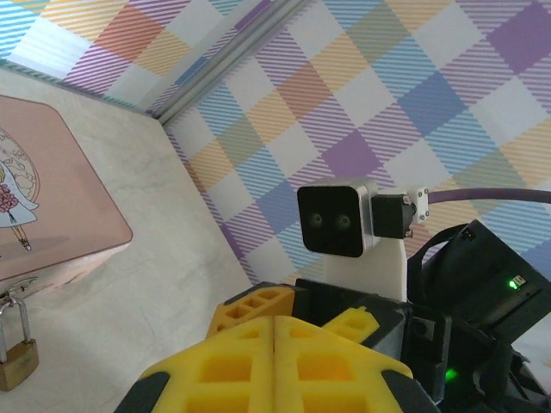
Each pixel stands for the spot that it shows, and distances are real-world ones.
[INFO] measured distance the point at [442, 296] to the point at [210, 63]: 68.8cm
[INFO] closer to camera (the point at [442, 296] vs the point at [209, 231]): the point at [442, 296]
[INFO] the point at [210, 63] distance to camera: 74.0cm
[INFO] range to the point at [234, 275]: 64.8cm
[INFO] the point at [524, 280] / the point at [234, 275] distance: 50.7cm
[INFO] depth difference (the point at [176, 142] farther than the point at [524, 280]): 60.8cm
